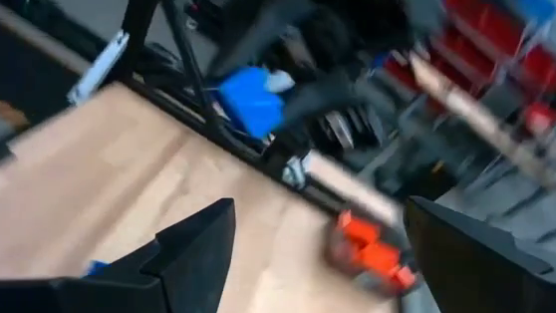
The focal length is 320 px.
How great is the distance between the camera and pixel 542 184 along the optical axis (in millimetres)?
3099

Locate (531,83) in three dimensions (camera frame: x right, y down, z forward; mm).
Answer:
(3076, -888, 3746)

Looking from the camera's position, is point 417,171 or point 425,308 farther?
point 417,171

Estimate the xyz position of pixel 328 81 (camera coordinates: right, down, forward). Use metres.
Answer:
(0.033, -0.049, 0.207)

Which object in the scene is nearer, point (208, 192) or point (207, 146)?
point (208, 192)

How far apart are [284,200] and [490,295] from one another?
0.635 meters

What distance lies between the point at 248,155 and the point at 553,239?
14.062 ft

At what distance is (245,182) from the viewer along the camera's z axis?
667mm

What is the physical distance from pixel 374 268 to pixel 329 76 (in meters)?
0.503

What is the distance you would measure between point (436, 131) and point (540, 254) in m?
4.149

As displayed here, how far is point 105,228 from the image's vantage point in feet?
1.504

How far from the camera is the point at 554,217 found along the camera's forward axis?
11.179ft

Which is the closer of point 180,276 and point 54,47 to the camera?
point 180,276

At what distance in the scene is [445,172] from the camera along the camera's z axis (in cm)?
244.3

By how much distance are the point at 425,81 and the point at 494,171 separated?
1485mm

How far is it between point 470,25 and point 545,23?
0.777 metres

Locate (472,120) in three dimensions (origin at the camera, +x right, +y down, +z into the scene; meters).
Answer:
(1.804, -0.337, 2.893)

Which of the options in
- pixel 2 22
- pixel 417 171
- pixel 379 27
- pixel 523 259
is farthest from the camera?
pixel 417 171

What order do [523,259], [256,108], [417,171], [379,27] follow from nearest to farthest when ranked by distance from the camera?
[523,259], [256,108], [379,27], [417,171]

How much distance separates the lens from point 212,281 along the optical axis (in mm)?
83

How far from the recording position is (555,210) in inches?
133.22

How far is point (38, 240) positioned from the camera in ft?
1.333

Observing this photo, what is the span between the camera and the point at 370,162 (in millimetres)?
2791
